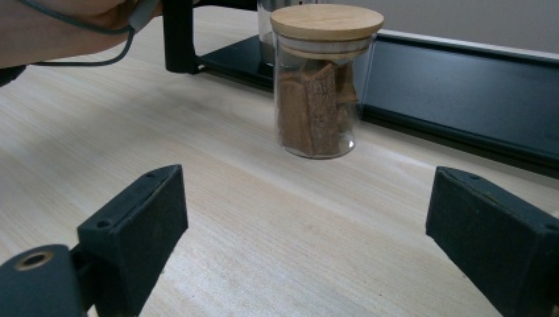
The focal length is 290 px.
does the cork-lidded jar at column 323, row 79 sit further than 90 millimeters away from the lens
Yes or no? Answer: Yes
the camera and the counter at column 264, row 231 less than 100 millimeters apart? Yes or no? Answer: No
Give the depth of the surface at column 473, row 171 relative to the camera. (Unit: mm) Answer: About 192 millimeters
